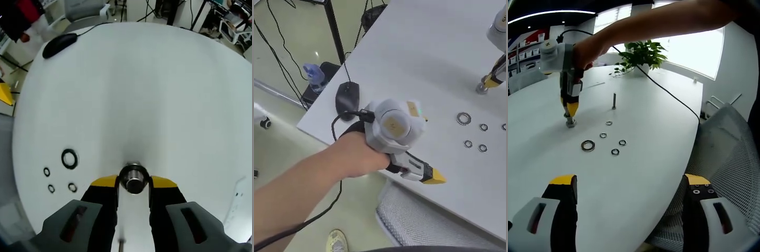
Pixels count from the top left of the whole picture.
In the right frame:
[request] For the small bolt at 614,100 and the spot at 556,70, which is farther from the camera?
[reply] The small bolt at 614,100 is the farther one.
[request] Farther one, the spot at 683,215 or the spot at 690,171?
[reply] The spot at 690,171 is further away.
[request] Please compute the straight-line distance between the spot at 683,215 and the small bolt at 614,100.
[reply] Roughly 14.7 inches.
